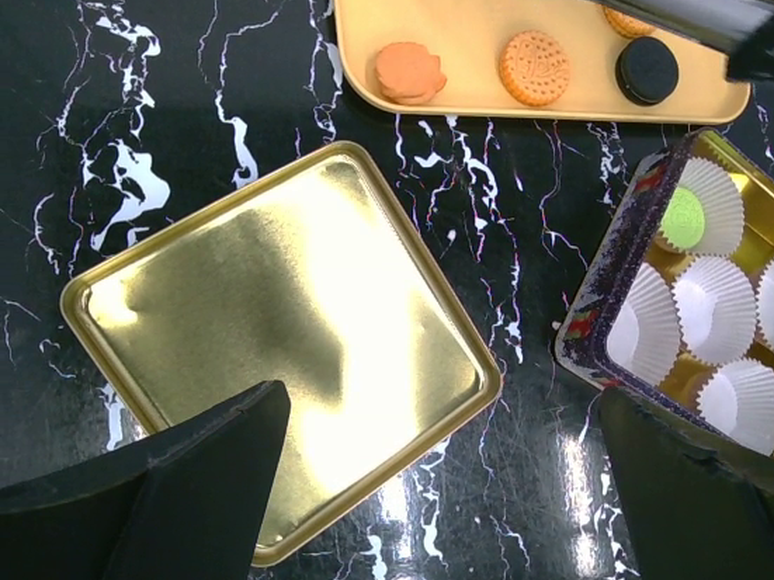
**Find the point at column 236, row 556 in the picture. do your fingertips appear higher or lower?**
Higher.

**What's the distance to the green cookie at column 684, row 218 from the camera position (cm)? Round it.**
38 cm.

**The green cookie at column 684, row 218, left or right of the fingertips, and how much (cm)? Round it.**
Right by 16 cm.

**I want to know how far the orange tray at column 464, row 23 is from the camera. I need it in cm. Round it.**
35 cm.

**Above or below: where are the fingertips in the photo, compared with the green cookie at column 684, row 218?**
Below.

